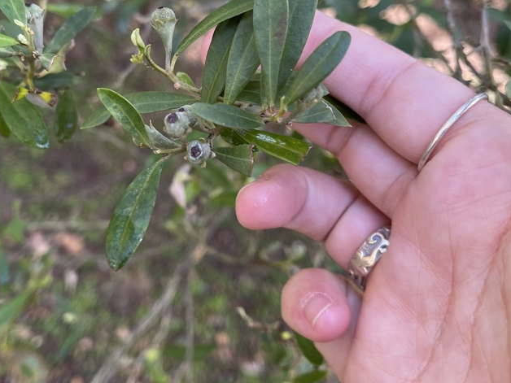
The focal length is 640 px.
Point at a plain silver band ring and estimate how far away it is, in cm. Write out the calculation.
Location: (447, 127)
Edge pixels: (417, 169), (479, 93)
Apparent span = √((479 - 417)² + (169 - 93)²) = 98 px
Physical span ≈ 1.8 cm
Distance = focal length × physical span / apparent span = 640 × 1.8 / 98 = 11.8 cm
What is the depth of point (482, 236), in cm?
11.4
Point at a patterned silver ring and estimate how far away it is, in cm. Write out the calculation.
Location: (369, 255)
Edge pixels: (353, 280), (386, 226)
Apparent span = √((386 - 353)² + (280 - 226)²) = 63 px
Physical span ≈ 1.3 cm
Distance = focal length × physical span / apparent span = 640 × 1.3 / 63 = 13.2 cm
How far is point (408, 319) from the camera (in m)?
0.123
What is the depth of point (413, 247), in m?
0.124
